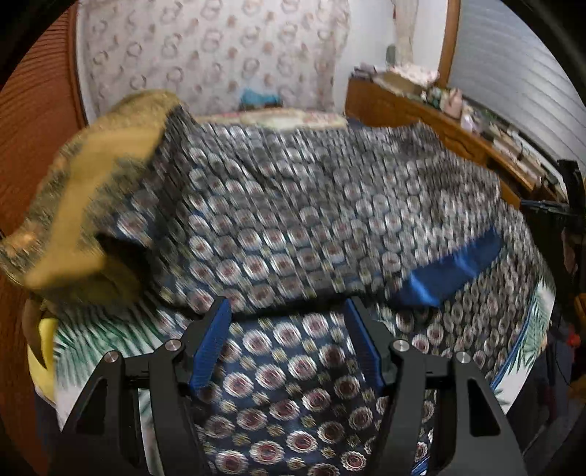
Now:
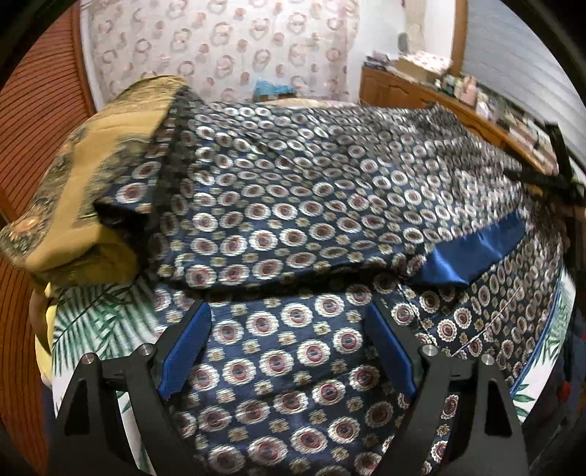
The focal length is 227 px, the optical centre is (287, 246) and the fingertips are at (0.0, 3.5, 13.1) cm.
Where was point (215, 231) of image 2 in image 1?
[211, 257]
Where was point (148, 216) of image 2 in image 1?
[150, 248]
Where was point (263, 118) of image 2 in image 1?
[253, 141]
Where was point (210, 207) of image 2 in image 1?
[205, 232]
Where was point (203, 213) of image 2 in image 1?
[198, 238]
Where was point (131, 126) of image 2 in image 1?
[126, 146]
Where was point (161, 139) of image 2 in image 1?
[157, 164]
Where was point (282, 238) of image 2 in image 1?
[272, 264]
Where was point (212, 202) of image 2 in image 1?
[207, 227]
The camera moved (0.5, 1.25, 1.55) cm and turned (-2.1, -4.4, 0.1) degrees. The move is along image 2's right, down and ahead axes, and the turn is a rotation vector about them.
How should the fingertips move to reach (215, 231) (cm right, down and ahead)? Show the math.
Match in image 1: (211, 257)
Lens distortion: small
With the camera's turn undone = (211, 257) rotated by (2.1, 4.4, -0.1) degrees = (230, 249)
Parallax in y = 249 - 231 = 18 px
Pixels from centre = 249 - 246 = 3 px
Depth = (focal length * move down - pixels from centre * move ahead) / parallax = (227 * 1.25 - 3 * 1.55) / 18 = (283.75 - 4.65) / 18 = 279.1 / 18 = 15.5 cm
Right of the camera: about -5.1 cm
Down from the camera: about -1.0 cm
From the fingertips = (right, down, depth) - fingertips = (-5.1, -1.0, 15.5) - (0.0, 3.5, 13.1) = (-5.1, -4.5, 2.4) cm
Between the fingers? no
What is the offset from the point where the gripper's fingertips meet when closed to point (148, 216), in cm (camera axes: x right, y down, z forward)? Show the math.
Match in image 1: (150, 248)
Lens distortion: large, but it has little effect on this depth
With the camera's turn undone = (150, 248) rotated by (2.1, 4.4, -0.1) degrees = (173, 240)
Parallax in x = 173 - 148 = 25 px
Pixels from centre = 173 - 287 = -114 px
Depth = (focal length * move right - pixels from centre * move ahead) / parallax = (227 * 0.5 - (-114) * 1.55) / 25 = (113.5 - (-176.7)) / 25 = 290.2 / 25 = 11.6 cm
Right of the camera: about -8.3 cm
Down from the camera: about -1.8 cm
From the fingertips = (right, down, depth) - fingertips = (-8.3, -1.8, 11.6) - (0.0, 3.5, 13.1) = (-8.3, -5.3, -1.5) cm
Between the fingers? no
